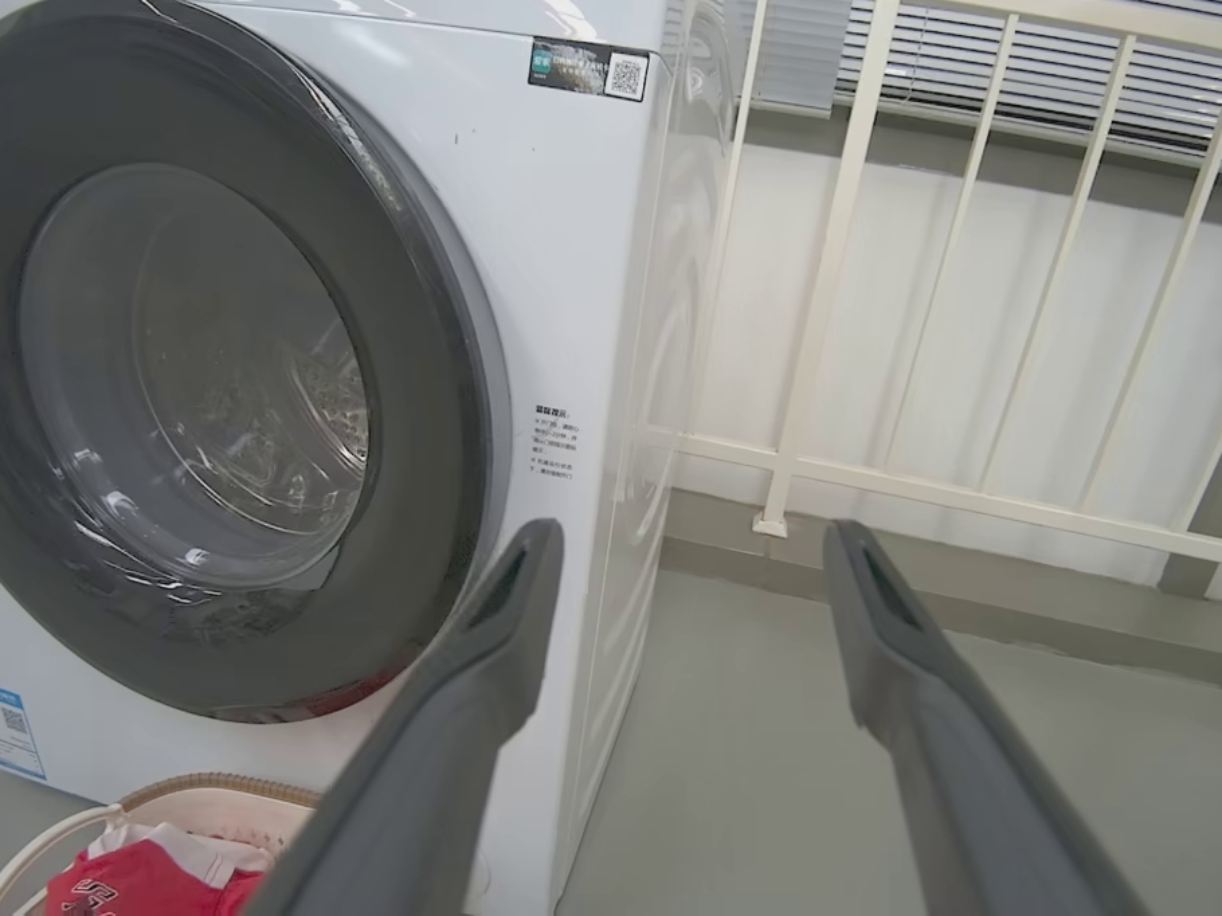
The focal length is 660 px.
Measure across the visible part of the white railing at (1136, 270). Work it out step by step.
Actual size ≈ 85.1 cm
Endpoints: (1088, 535), (1183, 14)
Size in the image = √((1183 − 1088)² + (535 − 14)²) = 530 px
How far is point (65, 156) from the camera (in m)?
0.399
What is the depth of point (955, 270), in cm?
118.9
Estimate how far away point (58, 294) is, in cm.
46.8
